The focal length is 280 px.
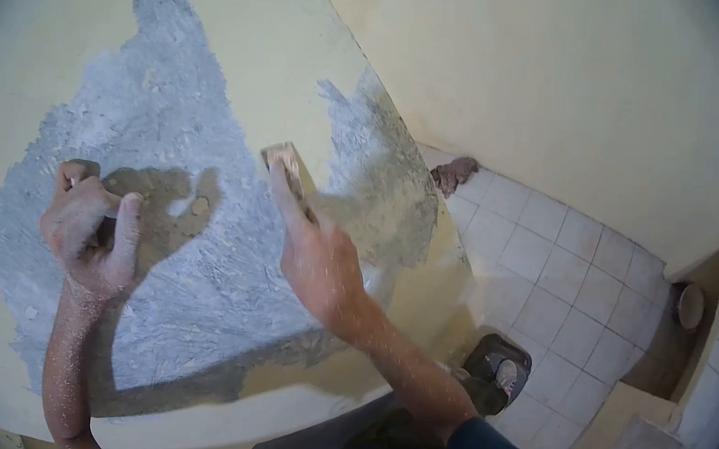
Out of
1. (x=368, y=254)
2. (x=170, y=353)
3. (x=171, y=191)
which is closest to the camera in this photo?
(x=171, y=191)

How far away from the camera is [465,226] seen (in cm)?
205.8

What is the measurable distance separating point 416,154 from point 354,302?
0.313 m

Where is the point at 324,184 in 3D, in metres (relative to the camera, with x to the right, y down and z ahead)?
(-0.045, -0.050, 0.354)

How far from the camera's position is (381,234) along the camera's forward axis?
0.515 metres

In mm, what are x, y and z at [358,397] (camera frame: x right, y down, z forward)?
(-1, 754, 1066)

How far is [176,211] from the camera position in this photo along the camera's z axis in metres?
0.224

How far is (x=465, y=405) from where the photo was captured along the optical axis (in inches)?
11.55

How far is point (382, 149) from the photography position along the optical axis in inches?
15.98

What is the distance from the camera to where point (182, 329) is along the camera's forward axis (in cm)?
28.4

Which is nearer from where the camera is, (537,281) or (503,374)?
(503,374)

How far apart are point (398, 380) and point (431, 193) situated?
0.409 meters

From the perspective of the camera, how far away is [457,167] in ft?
6.875

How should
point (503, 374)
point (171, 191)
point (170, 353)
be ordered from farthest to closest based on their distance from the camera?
point (503, 374)
point (170, 353)
point (171, 191)

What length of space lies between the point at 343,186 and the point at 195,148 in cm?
20.9

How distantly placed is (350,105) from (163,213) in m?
0.241

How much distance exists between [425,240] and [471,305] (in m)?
1.346

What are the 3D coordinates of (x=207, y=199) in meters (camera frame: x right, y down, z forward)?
(-0.146, -0.024, 0.244)

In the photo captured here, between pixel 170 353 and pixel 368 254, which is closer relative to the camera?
pixel 170 353

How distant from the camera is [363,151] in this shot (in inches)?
14.86

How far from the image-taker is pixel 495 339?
1.649m

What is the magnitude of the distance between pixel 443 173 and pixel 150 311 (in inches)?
88.50

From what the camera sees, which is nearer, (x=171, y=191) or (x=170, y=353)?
(x=171, y=191)
